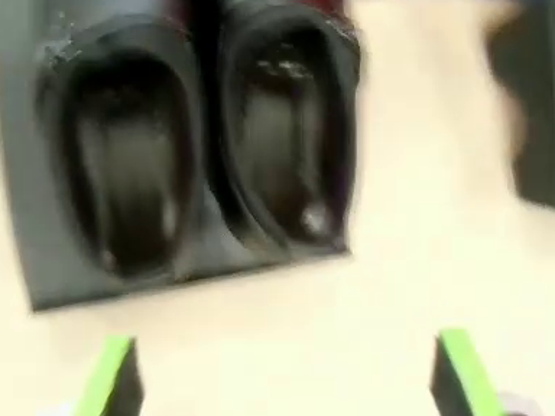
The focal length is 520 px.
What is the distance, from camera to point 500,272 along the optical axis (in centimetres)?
43.7

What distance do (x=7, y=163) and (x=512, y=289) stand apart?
416 millimetres

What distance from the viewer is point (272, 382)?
1.274 feet

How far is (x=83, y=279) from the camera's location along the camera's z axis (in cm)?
30.1

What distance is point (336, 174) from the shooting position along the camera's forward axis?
244 mm

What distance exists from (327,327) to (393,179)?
0.129 meters

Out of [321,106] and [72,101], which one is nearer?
[72,101]

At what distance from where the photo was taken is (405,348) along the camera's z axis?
414 millimetres

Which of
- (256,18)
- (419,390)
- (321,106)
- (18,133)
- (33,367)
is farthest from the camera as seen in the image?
(419,390)

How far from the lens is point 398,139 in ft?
1.377

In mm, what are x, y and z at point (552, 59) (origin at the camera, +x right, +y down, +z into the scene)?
(217, -117, 363)

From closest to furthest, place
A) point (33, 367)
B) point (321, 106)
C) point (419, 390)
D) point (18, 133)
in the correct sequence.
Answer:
point (321, 106)
point (18, 133)
point (33, 367)
point (419, 390)

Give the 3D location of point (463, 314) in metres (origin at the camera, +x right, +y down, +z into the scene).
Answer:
(0.160, 0.092, 0.427)

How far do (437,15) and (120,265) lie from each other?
36.0 cm

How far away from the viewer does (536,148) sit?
0.406 meters

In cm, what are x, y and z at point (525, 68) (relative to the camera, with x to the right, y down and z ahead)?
(20.9, -11.8, 39.9)

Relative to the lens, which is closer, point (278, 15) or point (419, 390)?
point (278, 15)

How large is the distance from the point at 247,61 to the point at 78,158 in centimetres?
8.5

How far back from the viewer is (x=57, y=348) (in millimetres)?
354

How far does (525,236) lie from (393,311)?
14.8cm

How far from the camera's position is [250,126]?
0.232 meters

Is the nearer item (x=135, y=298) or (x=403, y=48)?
(x=135, y=298)

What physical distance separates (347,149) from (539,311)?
0.322 m
